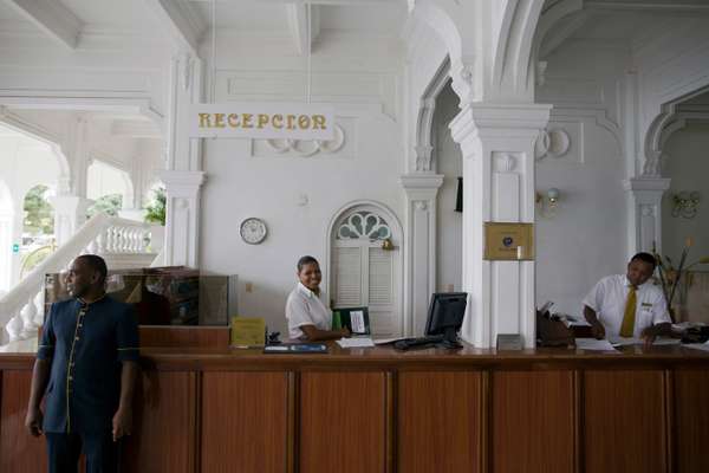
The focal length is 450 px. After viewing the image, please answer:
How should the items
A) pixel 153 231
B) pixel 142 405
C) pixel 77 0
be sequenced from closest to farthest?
pixel 142 405
pixel 77 0
pixel 153 231

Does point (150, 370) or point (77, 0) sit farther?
point (77, 0)

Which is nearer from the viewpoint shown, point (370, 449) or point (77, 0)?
point (370, 449)

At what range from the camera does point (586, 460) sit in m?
2.99

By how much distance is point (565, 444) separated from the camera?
118 inches

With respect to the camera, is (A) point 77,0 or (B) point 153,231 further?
(B) point 153,231

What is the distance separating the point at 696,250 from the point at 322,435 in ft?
20.5

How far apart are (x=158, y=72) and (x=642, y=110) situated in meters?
6.83

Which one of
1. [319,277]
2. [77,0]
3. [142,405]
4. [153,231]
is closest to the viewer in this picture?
[142,405]

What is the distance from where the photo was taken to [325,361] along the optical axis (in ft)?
9.66

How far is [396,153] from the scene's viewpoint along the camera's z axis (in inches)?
264

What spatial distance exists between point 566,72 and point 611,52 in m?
0.65

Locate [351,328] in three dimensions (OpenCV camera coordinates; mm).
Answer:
(-29, 886, 4355)

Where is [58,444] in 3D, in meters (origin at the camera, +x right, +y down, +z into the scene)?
(-1.69, 1.18, 2.56)

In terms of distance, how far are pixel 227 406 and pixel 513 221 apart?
92.8 inches

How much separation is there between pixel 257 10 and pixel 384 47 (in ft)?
6.25

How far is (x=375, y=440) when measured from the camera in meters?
2.94

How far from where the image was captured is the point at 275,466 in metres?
2.90

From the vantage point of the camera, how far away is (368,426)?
9.65 feet

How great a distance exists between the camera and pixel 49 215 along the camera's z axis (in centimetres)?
1886

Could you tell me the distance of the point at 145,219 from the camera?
29.8 feet

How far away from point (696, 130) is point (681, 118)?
53 cm

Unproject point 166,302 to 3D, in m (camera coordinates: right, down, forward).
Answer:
(-2.09, 0.73, 4.98)
